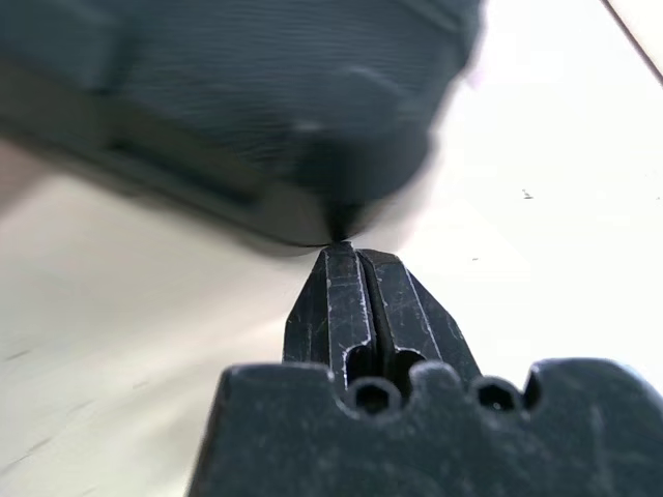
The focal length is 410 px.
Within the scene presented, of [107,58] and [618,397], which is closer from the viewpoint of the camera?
[618,397]

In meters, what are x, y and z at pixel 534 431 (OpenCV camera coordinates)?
(0.024, 0.021, 0.046)

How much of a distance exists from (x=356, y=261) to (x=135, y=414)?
6.8 cm

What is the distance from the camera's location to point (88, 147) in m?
0.10

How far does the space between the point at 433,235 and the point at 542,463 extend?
0.10m

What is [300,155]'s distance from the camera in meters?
0.08

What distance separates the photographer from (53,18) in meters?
0.08

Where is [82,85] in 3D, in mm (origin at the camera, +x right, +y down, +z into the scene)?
(-47, -31, 77)

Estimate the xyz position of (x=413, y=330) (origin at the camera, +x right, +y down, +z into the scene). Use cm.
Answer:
(1.4, 1.4, 6.6)

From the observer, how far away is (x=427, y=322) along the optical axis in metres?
0.07

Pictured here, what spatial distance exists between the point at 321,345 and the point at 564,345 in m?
0.12

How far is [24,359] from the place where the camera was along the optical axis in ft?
0.32

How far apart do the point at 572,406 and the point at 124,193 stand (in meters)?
0.11

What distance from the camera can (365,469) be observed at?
0.04 metres

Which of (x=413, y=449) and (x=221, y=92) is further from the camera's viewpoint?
(x=221, y=92)

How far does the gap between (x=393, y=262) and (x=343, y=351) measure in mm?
30

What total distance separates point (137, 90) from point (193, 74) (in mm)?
11

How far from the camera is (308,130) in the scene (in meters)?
0.08

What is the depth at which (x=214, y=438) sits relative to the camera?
0.05 meters

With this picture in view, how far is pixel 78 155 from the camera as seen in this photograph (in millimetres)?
102

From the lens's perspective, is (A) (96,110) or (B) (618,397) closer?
(B) (618,397)
